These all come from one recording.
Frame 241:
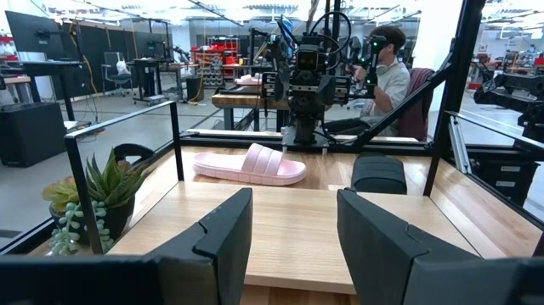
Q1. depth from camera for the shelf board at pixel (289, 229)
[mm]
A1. Close to 347mm.

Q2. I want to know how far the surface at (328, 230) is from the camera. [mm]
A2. I'd say 343mm.

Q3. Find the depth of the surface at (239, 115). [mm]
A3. It's roughly 2284mm from the lens.

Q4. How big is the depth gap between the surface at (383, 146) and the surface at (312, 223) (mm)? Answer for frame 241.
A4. Roughly 410mm.

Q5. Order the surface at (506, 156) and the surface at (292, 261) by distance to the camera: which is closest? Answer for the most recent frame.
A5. The nearer one is the surface at (292, 261).

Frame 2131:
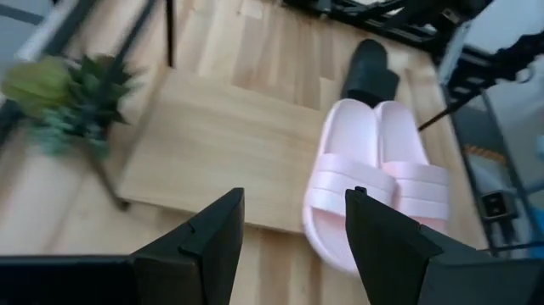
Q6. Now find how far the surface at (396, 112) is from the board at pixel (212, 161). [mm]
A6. Around 301mm.

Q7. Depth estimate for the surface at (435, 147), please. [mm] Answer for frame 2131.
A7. Somewhere near 557mm.

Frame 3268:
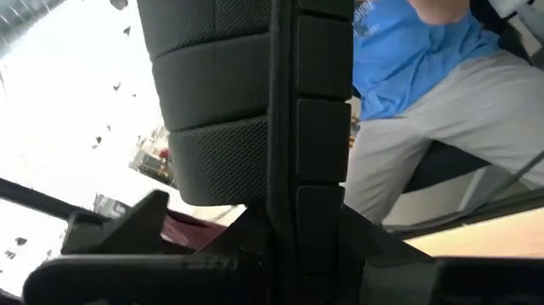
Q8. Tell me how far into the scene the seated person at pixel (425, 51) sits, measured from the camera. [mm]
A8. Approximately 881mm.

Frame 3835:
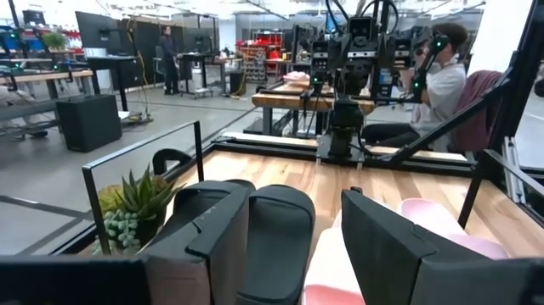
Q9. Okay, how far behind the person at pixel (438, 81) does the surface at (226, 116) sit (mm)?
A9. Approximately 2987mm.

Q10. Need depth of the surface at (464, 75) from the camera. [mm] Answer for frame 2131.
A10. I'd estimate 773mm.

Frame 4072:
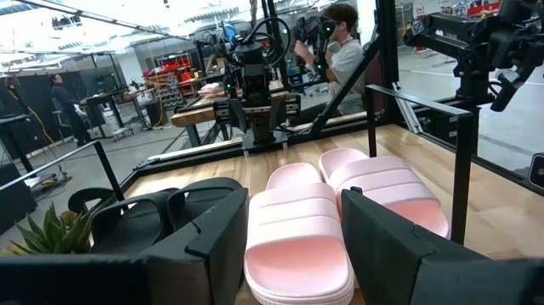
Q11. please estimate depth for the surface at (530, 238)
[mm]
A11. Its depth is about 305mm.

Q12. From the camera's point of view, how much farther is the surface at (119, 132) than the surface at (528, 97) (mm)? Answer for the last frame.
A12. That's about 1480mm.

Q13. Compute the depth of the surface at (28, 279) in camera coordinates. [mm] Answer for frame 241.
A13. 35mm from the camera.

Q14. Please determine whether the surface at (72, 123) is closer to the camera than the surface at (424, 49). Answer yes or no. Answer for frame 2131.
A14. Yes

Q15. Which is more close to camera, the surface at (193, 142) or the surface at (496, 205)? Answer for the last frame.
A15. The surface at (496, 205) sits closer.

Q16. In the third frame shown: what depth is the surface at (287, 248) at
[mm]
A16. About 79mm from the camera.

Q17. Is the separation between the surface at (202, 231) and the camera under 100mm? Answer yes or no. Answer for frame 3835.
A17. Yes

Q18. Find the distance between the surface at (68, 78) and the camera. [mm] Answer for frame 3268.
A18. 3325mm from the camera.

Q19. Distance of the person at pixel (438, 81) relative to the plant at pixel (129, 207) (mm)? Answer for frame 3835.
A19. Roughly 1941mm in a straight line.

